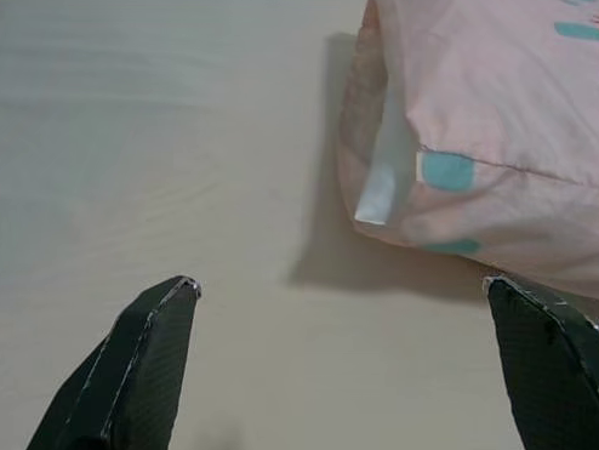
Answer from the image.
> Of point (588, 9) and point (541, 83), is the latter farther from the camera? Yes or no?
no
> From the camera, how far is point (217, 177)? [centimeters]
45.6 cm, roughly.
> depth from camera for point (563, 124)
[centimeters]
The camera is 28.5 cm from point (563, 124).
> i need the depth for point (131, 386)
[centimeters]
About 7.2 cm from the camera.
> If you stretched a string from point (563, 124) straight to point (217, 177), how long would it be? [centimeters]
I'd say 28.6 cm.
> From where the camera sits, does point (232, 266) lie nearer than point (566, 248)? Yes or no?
no
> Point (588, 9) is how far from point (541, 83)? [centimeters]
Around 14.9 cm.
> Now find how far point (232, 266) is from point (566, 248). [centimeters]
Straight line: 22.9 cm.
